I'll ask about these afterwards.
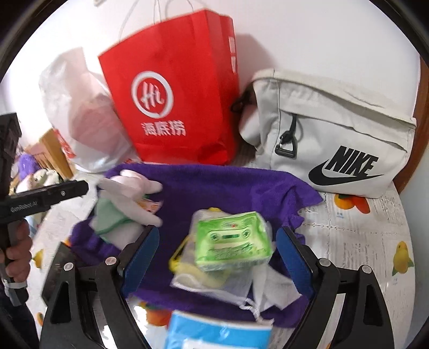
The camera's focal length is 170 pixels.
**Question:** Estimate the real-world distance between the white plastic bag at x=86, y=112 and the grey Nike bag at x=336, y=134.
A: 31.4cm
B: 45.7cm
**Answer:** B

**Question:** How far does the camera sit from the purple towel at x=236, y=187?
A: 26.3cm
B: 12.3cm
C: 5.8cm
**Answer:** A

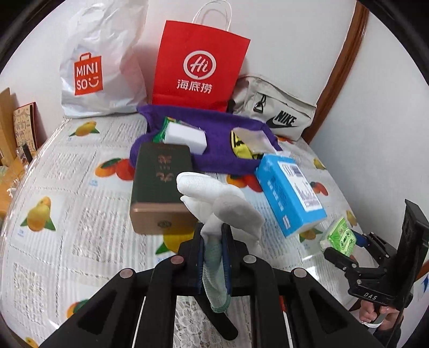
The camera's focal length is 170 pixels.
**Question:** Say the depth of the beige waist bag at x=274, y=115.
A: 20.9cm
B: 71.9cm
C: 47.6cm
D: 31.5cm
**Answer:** C

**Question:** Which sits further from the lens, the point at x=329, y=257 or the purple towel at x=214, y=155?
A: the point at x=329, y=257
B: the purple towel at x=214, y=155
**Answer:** B

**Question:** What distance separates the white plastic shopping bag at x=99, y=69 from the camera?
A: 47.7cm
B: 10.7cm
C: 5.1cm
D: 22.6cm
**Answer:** D

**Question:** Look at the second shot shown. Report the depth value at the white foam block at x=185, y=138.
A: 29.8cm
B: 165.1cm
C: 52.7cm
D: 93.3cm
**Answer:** A

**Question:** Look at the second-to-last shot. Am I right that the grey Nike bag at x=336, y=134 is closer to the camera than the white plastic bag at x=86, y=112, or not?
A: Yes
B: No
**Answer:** A

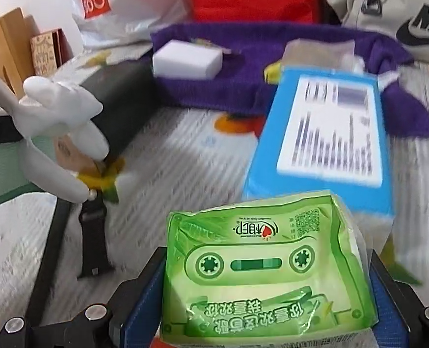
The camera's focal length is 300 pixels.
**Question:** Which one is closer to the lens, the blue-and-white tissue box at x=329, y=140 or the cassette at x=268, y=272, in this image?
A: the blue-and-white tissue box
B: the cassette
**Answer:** B

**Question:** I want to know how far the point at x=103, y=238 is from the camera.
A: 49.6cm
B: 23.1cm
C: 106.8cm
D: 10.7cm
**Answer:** B

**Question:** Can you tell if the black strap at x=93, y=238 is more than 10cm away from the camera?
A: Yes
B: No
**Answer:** A

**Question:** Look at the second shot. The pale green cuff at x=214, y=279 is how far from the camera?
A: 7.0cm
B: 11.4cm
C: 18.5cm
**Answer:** B

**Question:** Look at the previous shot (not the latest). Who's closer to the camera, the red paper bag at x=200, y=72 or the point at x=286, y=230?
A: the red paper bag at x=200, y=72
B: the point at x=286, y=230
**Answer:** B

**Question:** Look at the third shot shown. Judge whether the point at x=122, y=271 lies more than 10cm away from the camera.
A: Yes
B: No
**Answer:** A

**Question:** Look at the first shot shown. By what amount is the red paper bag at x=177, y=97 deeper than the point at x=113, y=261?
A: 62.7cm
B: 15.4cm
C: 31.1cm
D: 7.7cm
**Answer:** B

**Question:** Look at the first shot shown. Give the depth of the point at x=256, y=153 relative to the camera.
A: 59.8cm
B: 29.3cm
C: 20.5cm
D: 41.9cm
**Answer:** B

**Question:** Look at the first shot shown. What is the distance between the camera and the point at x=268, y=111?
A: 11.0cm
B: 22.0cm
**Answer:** B

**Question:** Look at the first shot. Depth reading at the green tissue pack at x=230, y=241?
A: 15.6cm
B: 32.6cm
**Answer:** A

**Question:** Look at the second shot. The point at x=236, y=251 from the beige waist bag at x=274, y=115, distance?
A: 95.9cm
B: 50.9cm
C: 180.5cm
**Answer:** B

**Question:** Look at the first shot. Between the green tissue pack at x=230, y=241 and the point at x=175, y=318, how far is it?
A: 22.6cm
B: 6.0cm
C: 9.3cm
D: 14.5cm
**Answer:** C

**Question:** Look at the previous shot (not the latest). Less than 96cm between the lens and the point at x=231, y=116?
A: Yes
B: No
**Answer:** A

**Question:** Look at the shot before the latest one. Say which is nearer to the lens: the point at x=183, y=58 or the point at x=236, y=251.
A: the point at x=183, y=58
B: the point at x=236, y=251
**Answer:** B

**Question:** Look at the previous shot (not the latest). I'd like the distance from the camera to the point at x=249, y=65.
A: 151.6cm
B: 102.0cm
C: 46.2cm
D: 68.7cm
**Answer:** C

